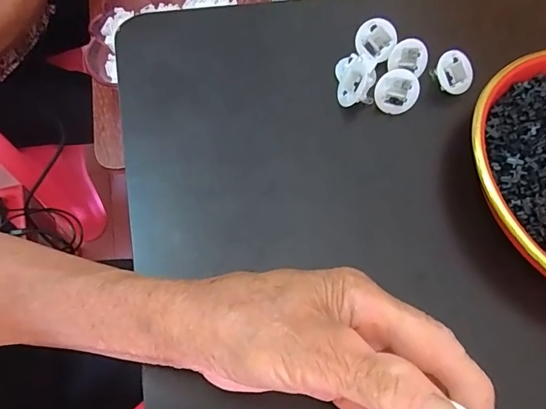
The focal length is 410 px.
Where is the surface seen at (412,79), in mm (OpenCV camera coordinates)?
(103, -93, 308)

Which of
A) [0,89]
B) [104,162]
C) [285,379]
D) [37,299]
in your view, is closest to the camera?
[285,379]

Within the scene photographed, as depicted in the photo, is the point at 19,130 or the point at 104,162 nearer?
the point at 104,162

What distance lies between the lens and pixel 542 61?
318 mm

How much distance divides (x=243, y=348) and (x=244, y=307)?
0.63 inches

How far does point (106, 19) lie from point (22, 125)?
0.27 meters

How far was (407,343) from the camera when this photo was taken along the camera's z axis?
176 millimetres

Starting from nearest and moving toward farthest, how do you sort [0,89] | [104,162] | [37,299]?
1. [37,299]
2. [104,162]
3. [0,89]

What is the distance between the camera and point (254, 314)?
0.547 ft

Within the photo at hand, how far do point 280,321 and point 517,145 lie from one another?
0.731 feet

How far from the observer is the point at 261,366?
0.527 ft

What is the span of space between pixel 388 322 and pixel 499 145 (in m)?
0.18

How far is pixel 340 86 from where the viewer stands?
1.051 ft

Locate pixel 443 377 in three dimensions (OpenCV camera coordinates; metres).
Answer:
(0.070, 0.071, 0.172)

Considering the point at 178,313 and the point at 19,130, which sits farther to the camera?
the point at 19,130

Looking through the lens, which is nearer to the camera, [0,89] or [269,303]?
[269,303]

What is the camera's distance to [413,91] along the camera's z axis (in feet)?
1.02

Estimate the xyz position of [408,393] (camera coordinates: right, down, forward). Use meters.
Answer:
(0.050, 0.070, 0.154)

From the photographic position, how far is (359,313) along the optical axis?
0.585 ft

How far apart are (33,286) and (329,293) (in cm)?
14.9

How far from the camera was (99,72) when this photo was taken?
0.55m

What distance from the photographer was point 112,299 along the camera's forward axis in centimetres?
19.5

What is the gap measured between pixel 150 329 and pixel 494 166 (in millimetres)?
240
